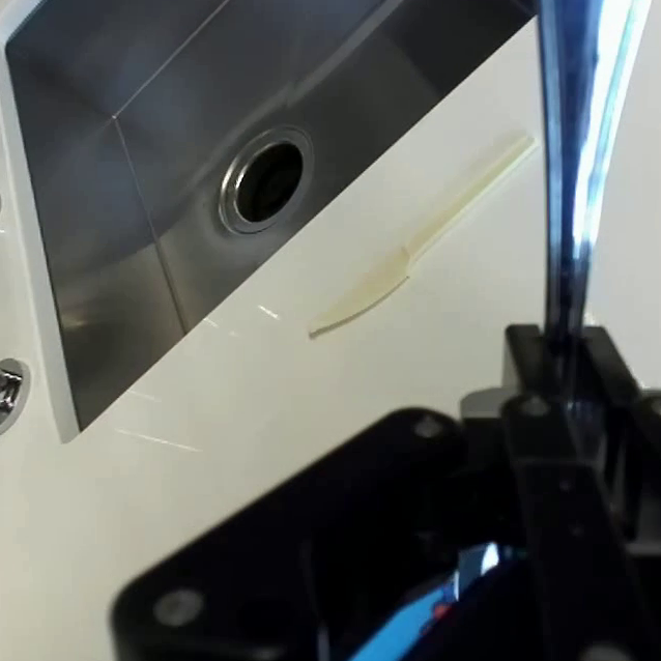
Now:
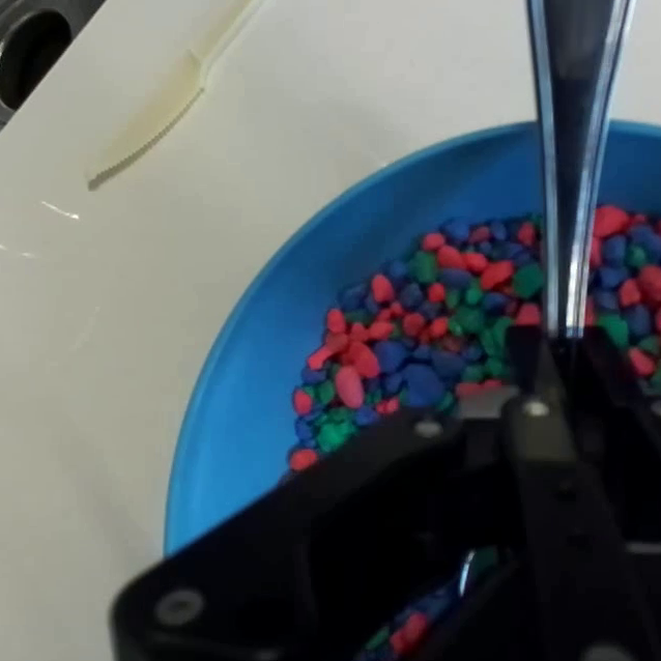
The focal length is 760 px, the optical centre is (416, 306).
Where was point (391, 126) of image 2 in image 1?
hidden
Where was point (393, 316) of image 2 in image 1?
hidden
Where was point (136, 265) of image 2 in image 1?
[334, 408]
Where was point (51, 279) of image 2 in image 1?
[268, 403]
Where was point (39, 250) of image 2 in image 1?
[263, 378]
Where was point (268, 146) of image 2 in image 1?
[451, 335]
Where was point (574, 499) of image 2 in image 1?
on the gripper
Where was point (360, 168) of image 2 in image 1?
hidden
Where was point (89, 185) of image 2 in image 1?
[310, 335]
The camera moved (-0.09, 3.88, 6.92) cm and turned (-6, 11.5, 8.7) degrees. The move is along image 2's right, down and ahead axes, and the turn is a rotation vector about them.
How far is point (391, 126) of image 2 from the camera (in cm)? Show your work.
Match in image 1: hidden, so can't triangulate
Depth by eye ~ 26.1 cm
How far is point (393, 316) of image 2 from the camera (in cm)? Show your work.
Match in image 1: hidden, so can't triangulate
Depth by eye ~ 19.9 cm
